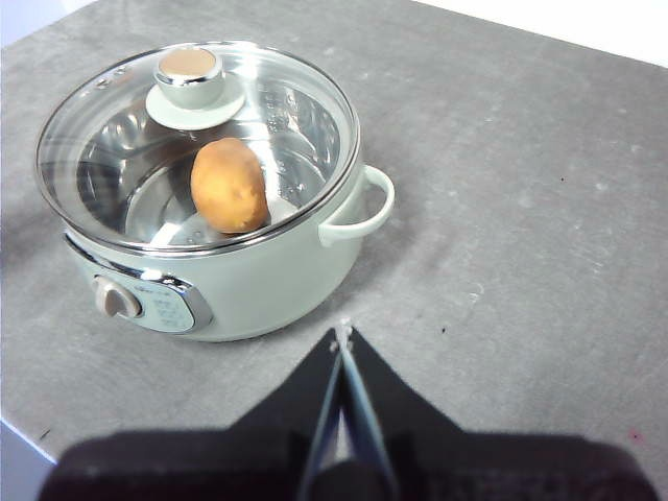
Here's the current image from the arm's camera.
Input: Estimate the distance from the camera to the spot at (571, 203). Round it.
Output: 50 centimetres
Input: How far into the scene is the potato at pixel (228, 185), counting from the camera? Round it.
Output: 38 centimetres
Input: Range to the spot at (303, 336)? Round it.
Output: 41 centimetres
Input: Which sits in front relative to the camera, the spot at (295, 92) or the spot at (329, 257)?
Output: The spot at (329, 257)
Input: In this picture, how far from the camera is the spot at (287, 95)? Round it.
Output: 43 centimetres
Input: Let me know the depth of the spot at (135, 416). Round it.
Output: 37 centimetres
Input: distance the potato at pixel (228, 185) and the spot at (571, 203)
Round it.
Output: 35 centimetres
